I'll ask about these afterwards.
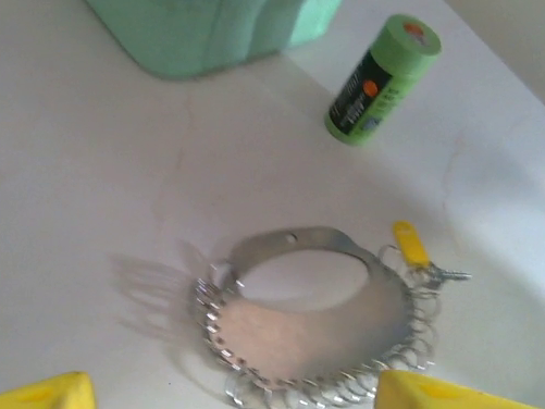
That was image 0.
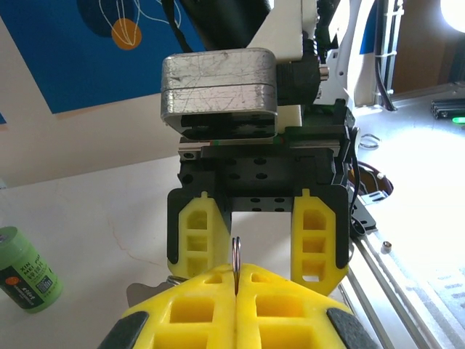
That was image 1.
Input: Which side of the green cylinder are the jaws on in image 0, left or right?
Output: left
